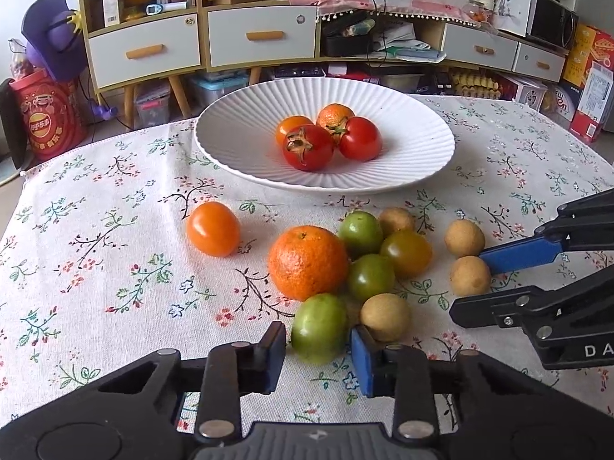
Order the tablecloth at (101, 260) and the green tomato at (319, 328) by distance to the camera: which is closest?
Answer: The green tomato
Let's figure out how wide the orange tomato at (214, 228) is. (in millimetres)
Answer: 31 millimetres
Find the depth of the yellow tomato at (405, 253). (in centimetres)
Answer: 18.3 centimetres
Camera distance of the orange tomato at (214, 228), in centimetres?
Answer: 19.0 centimetres
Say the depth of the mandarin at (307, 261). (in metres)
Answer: 0.162 metres
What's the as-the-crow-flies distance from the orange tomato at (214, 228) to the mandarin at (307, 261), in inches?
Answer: 2.5 inches
